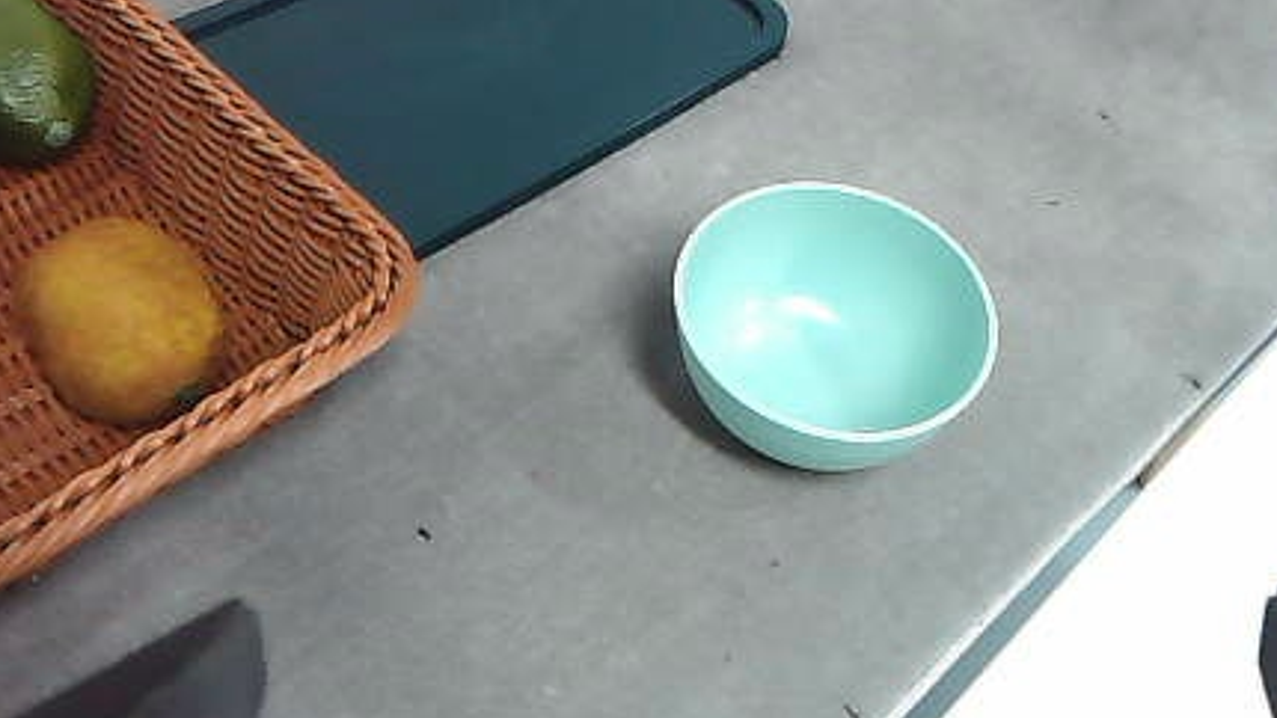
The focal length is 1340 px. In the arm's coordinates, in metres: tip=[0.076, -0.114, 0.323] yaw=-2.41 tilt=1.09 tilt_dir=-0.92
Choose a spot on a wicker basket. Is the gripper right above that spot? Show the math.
Wicker basket: at (304, 203)
Spot straight below the gripper: below the image
Offset right in the image ≈ -0.128 m
Offset up in the image ≈ 0.276 m
Image right, in the arm's axes = (cos(yaw), sin(yaw)) = (cos(-2.41), sin(-2.41)) = (-0.744, -0.668)
Image up, in the arm's axes = (-sin(yaw), cos(yaw)) = (0.668, -0.744)
Move = offset right · image right + offset up · image up = -0.128 · (-0.744, -0.668) + 0.276 · (0.668, -0.744) = (0.280, -0.120) m
Goal = tip + move = (0.076, -0.114) + (0.280, -0.120) = (0.356, -0.234) m
Length of the move = √(0.280² + (-0.120)²) = 0.305 m
Lined up (within 0.02 m)? 0.305 ≥ 0.02, so no
